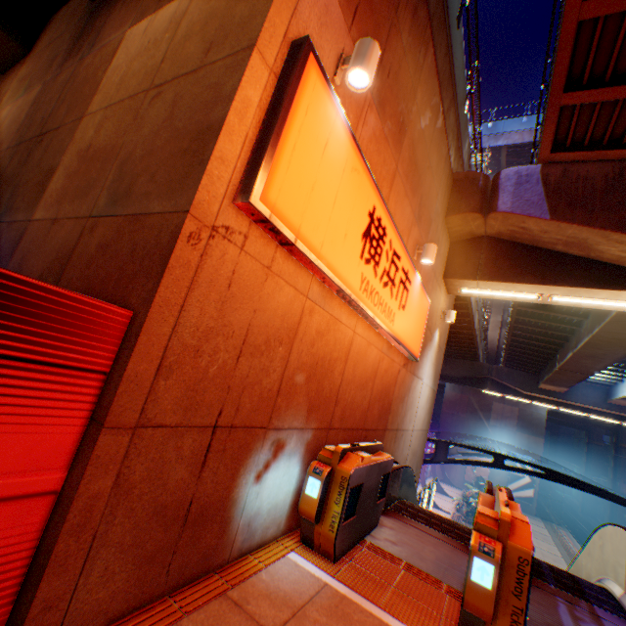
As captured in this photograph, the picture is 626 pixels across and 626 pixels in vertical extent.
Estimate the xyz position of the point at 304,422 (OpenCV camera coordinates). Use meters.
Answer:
(-0.10, 1.38, 3.95)

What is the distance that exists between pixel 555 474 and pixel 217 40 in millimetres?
20785

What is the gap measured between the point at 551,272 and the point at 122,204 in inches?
408

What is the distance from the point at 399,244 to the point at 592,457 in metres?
66.0

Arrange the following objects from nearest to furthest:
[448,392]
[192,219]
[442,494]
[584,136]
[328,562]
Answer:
[192,219] → [328,562] → [584,136] → [442,494] → [448,392]

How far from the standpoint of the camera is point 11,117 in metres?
6.48

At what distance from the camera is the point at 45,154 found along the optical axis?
441 centimetres

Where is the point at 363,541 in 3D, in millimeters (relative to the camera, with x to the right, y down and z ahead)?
(696, 3155, 4324)

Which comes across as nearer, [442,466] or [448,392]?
[442,466]

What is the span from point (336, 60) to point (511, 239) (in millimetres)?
8328

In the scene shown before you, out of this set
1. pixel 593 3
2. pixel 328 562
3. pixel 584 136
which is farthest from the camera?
pixel 584 136

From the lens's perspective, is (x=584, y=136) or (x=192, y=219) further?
(x=584, y=136)

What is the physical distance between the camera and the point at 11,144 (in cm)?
568

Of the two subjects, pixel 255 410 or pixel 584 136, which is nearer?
pixel 255 410

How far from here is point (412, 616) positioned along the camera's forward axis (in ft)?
10.0

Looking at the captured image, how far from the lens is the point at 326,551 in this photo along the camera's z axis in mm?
3670

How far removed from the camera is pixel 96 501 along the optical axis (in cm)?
193

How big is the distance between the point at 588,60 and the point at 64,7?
12.3m

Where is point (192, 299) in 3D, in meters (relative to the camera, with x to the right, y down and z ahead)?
(-0.89, -0.10, 2.31)

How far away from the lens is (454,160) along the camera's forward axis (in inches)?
385

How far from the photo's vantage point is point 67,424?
1.89 metres

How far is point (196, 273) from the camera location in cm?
231

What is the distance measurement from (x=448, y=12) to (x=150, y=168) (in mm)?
8234
